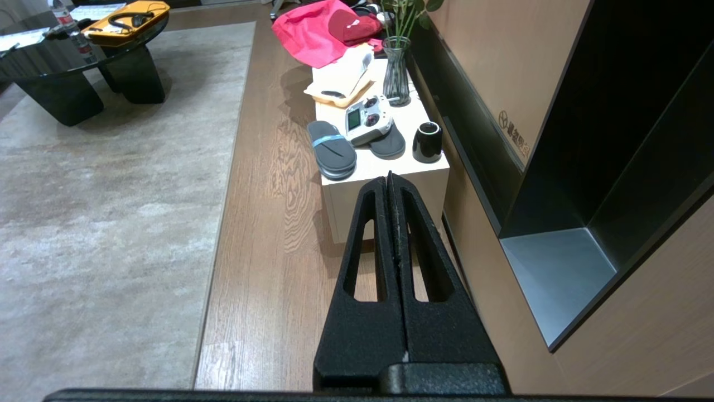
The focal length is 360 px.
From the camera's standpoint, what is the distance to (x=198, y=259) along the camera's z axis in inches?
53.76

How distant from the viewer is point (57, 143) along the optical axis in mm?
1942

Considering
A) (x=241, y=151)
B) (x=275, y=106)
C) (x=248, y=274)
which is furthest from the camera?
(x=275, y=106)

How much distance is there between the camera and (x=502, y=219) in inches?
36.37

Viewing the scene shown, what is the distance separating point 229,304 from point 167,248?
1.289ft

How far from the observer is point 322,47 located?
1.577 m

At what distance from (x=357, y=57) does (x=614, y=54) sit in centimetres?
95.5

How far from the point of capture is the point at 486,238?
39.32 inches

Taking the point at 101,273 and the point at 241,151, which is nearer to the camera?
the point at 101,273

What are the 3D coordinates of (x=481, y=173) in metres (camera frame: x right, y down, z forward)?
(0.367, -0.064, 1.019)

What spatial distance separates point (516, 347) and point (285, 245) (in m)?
0.862

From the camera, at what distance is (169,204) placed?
1.577m

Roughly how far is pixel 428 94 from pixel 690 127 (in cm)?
82.3

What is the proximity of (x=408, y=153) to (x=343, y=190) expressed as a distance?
9.11 inches

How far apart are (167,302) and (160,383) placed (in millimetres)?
282

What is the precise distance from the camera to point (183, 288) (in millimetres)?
1283

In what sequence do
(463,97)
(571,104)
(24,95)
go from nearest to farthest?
1. (571,104)
2. (463,97)
3. (24,95)

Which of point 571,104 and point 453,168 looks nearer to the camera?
point 571,104

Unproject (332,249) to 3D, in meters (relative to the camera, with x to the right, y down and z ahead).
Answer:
(-0.079, 0.202, 1.356)

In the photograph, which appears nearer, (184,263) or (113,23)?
(184,263)

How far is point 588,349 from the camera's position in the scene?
62.6cm

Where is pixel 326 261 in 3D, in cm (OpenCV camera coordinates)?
(-10.0, 24.1, 132.3)

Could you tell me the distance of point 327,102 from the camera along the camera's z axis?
129.4cm
